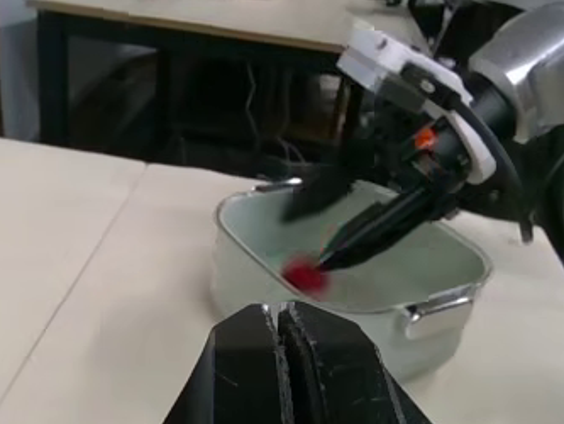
How far are the surface at (222, 389) and the surface at (9, 280) from each other? Use a full sentence.
The straight-line distance between the surface at (222, 389) and the surface at (9, 280) is 0.431m.

Let me know the depth of the surface at (444, 314). Use a full sentence.
The image puts the surface at (444, 314) at a depth of 0.373m.

For this image, determine the depth of the surface at (222, 389). Use a full sentence.
The surface at (222, 389) sits 0.069m from the camera.

Please report the distance between the lens and the surface at (456, 341). Use a full sentence.
The estimated depth of the surface at (456, 341) from the camera is 0.408m.

What's the 3D distance the surface at (456, 341) to the surface at (444, 314)? Use a full sentence.
The actual distance between the surface at (456, 341) and the surface at (444, 314) is close to 0.044m.

